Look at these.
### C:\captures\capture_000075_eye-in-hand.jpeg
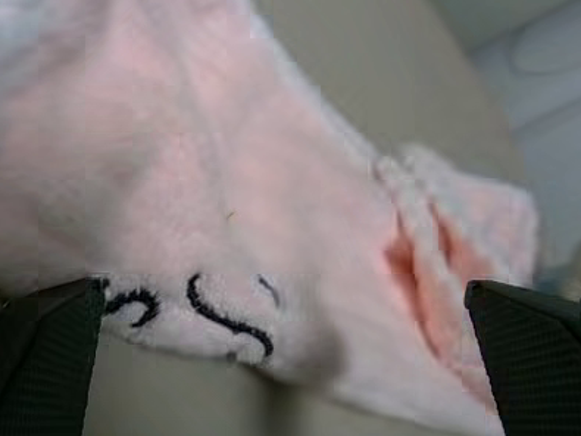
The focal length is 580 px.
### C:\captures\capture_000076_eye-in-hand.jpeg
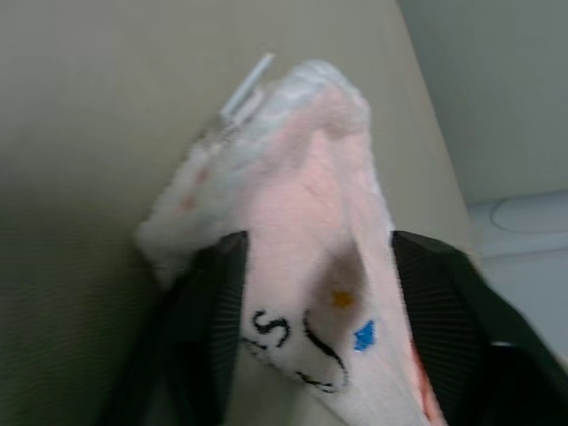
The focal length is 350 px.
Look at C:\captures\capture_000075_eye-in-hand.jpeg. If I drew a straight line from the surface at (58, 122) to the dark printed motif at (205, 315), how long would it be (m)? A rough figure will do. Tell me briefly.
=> About 0.05 meters.
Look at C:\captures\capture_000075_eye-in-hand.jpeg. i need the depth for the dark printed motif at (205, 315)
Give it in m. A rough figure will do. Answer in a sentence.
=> It's 0.12 meters away.
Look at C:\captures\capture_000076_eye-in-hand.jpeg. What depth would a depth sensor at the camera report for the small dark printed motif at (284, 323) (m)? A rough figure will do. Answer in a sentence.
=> That's 0.10 meters.
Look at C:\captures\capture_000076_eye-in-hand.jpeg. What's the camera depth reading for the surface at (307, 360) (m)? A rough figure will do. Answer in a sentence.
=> The surface at (307, 360) sits about 0.11 meters away.
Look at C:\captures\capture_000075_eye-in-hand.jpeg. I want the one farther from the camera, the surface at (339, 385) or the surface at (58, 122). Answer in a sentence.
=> The surface at (339, 385) lies farther out.
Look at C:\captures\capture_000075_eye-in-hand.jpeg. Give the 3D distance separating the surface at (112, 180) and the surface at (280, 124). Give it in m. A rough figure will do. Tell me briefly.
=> Somewhere around 0.11 meters.
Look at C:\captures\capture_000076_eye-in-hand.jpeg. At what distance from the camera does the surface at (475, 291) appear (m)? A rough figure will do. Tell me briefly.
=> Maybe 0.07 meters.
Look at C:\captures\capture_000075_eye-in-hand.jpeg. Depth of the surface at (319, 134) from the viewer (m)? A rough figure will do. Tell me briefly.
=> 0.22 meters, roughly.
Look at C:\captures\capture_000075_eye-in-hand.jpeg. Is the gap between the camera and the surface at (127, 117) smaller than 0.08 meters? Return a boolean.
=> False
